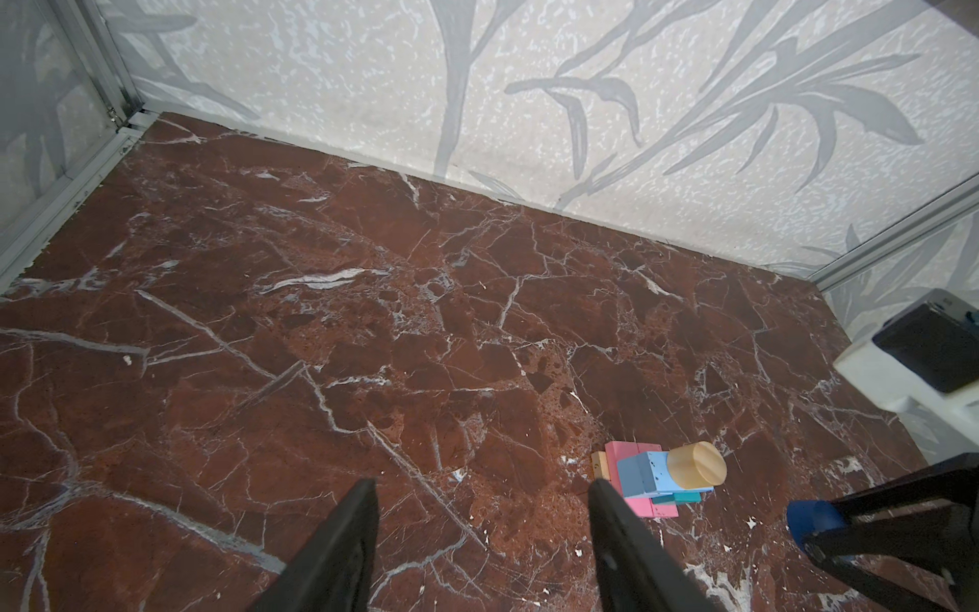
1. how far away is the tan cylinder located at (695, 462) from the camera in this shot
26.7 cm
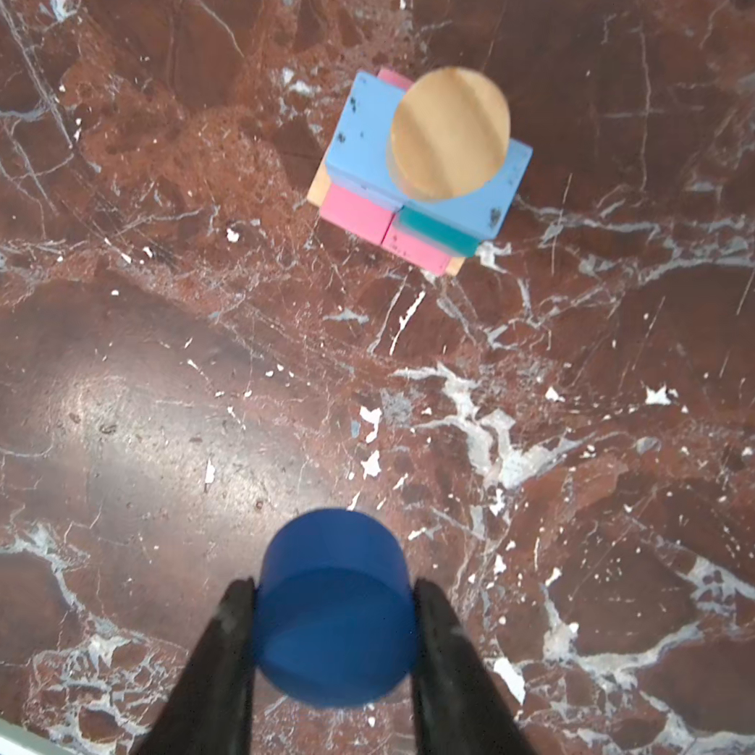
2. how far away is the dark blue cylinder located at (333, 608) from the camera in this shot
8.2 cm
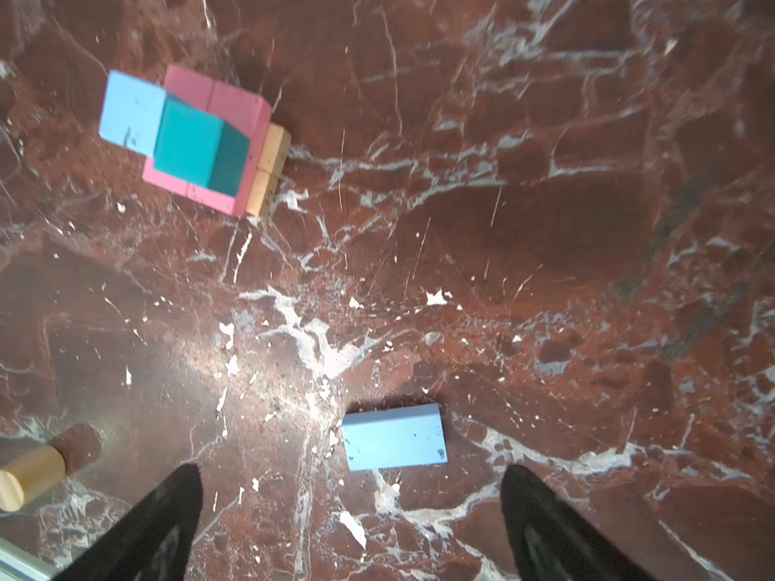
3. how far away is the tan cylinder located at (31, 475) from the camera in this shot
23.7 cm
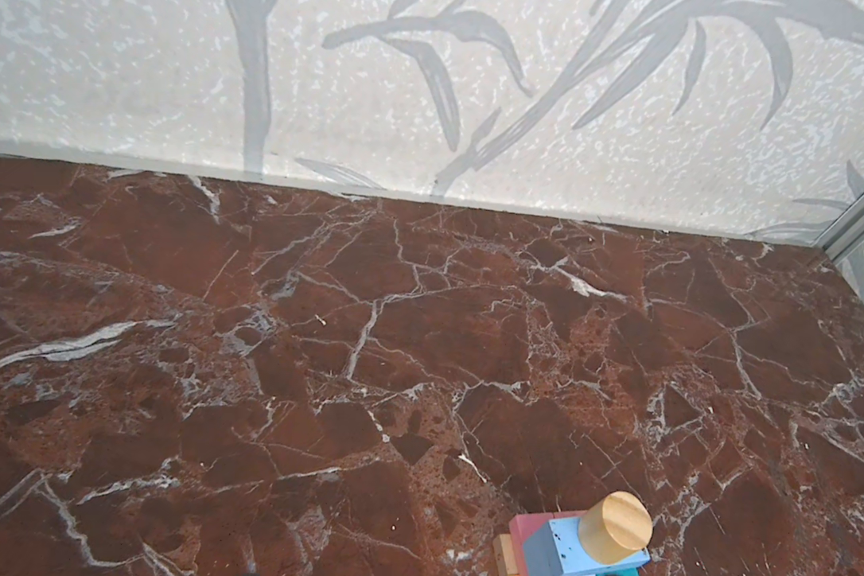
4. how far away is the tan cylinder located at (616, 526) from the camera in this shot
29.5 cm
